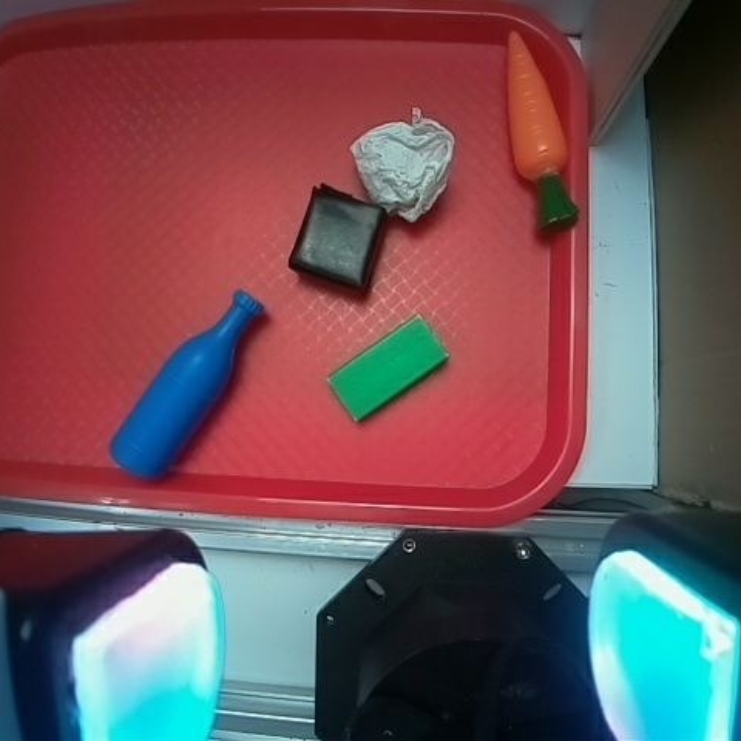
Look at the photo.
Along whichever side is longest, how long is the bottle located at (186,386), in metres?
Roughly 0.111 metres at its longest.

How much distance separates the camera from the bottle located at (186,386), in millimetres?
I'd say 262 millimetres.

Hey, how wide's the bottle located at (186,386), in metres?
Looks like 0.033 metres.

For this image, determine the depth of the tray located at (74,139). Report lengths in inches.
It's 12.0 inches away.

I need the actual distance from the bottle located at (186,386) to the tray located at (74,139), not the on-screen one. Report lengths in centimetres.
~18.4 centimetres

